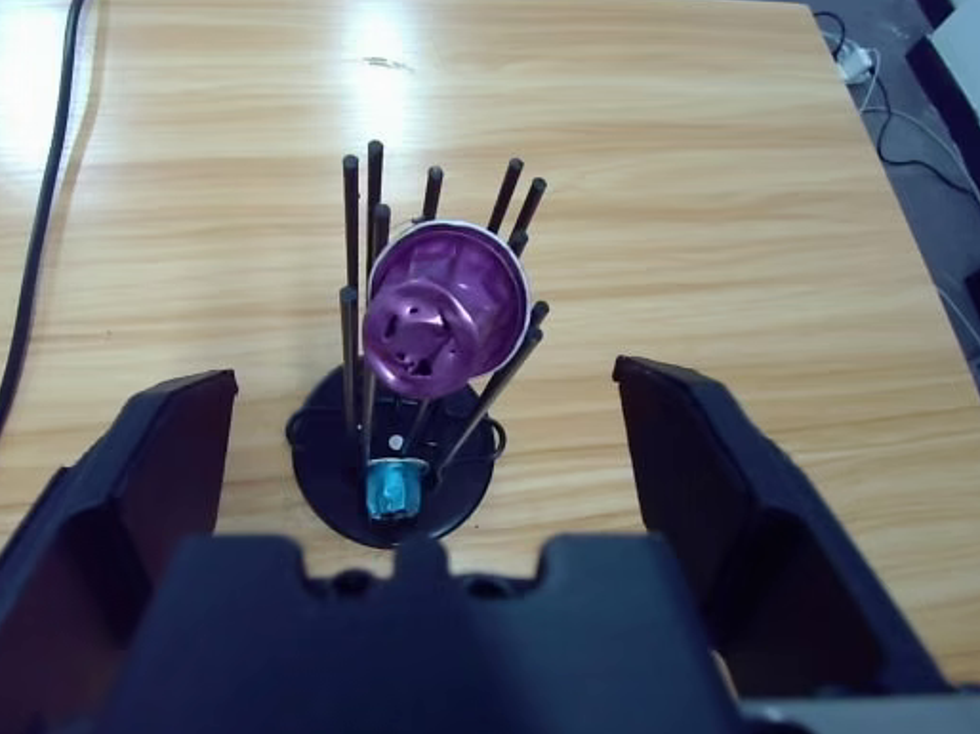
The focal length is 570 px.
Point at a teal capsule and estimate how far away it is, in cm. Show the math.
Position in the image: (393, 485)
Edges: (367, 489), (422, 489)
Size in the image = 422 - 367 = 55 px
True size ≈ 2.4 cm
Distance = focal length · true size / size in the image = 570 · 2.4 / 55 = 24.9 cm
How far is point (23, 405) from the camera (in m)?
0.30
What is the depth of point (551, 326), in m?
0.35
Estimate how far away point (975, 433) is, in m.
0.36
